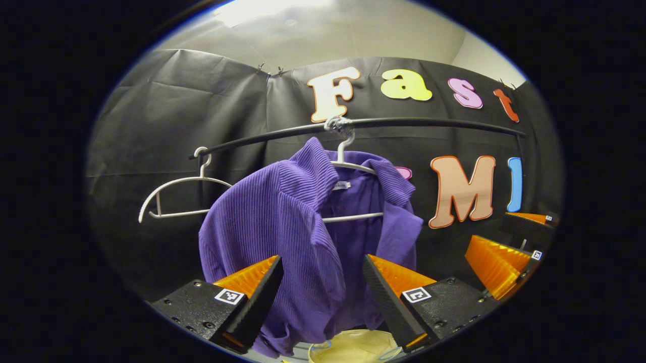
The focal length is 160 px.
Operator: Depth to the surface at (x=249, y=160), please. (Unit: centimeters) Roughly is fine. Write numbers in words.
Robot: sixty-three centimetres
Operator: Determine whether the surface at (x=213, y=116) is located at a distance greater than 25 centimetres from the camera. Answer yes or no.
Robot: yes
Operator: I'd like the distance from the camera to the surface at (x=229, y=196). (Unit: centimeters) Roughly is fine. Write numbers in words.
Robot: sixteen centimetres
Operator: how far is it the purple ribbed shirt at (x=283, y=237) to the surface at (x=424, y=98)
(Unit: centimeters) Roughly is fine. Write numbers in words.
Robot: seventy-three centimetres
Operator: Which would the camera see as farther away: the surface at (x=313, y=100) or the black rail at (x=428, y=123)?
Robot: the surface at (x=313, y=100)
